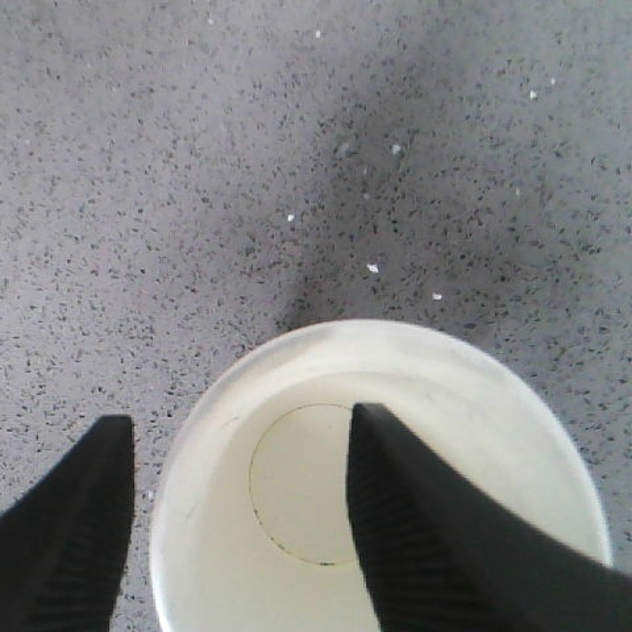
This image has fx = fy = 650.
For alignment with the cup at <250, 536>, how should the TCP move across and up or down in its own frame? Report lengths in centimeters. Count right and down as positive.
(0.3, 8.9)
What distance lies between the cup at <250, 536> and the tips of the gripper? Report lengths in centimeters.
11.5
